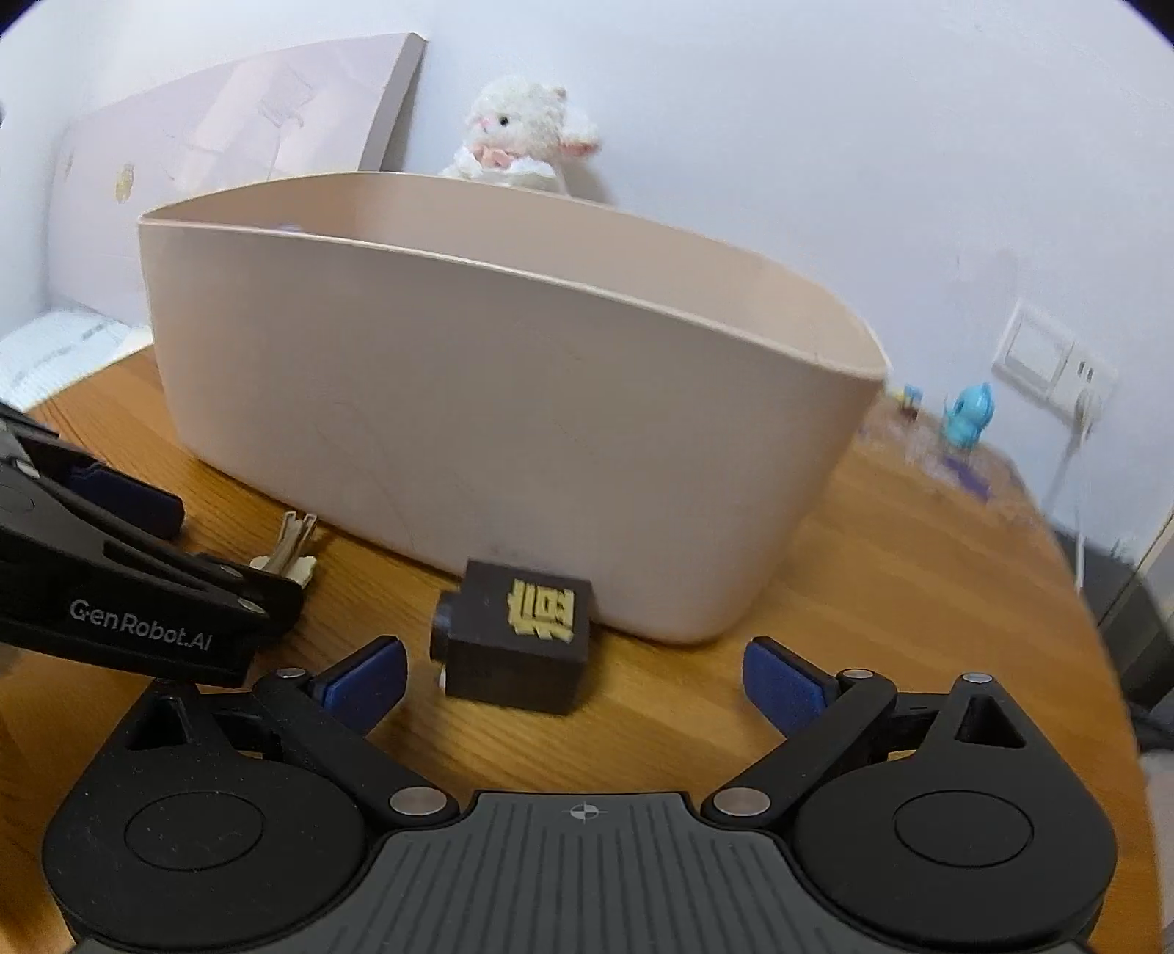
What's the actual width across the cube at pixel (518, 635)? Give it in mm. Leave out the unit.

43

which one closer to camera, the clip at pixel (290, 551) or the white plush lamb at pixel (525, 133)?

clip

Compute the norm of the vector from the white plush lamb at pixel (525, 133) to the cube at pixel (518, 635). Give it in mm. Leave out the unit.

507

